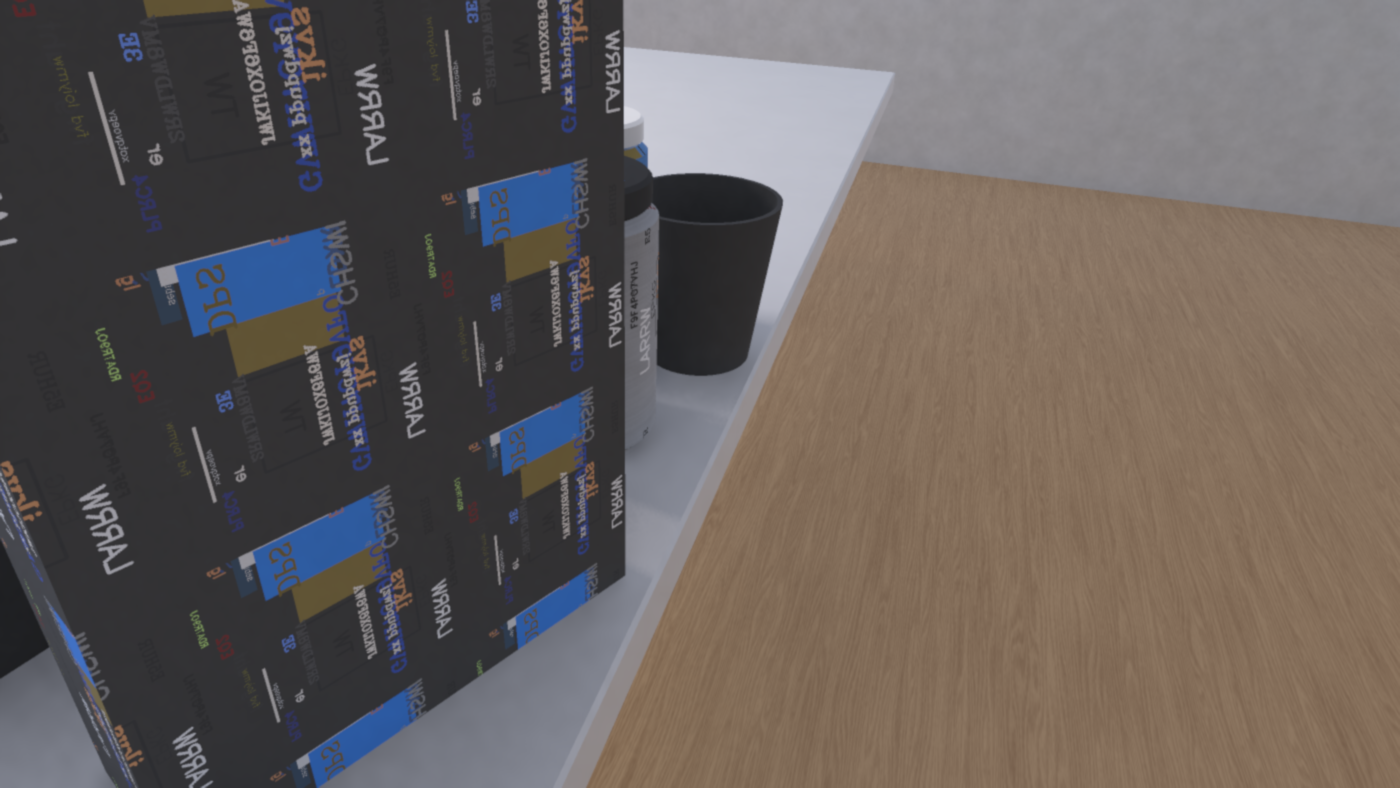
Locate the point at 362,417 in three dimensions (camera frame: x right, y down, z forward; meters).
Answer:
(-0.093, 0.007, 0.253)

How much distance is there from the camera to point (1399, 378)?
1858mm

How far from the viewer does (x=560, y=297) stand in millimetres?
294

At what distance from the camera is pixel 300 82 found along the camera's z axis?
20.6cm

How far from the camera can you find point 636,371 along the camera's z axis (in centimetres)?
43.7

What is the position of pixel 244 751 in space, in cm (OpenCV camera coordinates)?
(-13.2, 10.3, 26.4)

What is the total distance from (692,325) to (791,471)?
1008 mm

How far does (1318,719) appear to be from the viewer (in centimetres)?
109.5

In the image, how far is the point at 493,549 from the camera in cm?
31.4

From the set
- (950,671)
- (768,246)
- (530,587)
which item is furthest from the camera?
(950,671)

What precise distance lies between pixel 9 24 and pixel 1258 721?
4.262 feet

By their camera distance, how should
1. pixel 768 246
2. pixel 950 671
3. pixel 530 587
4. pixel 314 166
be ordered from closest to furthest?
pixel 314 166 < pixel 530 587 < pixel 768 246 < pixel 950 671

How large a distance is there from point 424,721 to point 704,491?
178 mm

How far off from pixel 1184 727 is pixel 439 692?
3.434 feet

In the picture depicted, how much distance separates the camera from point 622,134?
288mm

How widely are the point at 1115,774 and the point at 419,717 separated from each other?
0.95 meters

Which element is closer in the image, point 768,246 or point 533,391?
point 533,391

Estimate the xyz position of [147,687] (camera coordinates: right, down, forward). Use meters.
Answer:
(-0.141, 0.075, 0.233)

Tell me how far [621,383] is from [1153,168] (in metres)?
2.92

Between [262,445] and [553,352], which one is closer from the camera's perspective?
[262,445]

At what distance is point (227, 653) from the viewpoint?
0.811 ft

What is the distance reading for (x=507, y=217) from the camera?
266 mm

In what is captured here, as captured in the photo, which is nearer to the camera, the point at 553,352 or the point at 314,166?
the point at 314,166
